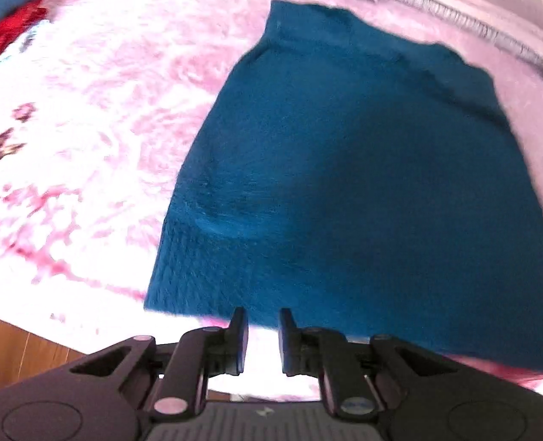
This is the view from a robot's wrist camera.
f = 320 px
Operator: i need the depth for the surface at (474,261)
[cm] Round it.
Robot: Maybe 25 cm.
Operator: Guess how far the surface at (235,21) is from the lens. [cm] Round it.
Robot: The camera is 47 cm from the surface at (235,21).
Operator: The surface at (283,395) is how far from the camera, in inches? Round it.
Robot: It's roughly 8 in from the lens.
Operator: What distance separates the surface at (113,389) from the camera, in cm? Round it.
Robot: 6 cm.
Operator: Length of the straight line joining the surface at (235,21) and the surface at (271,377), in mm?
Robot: 529 mm
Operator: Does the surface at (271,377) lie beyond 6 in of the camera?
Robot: Yep.
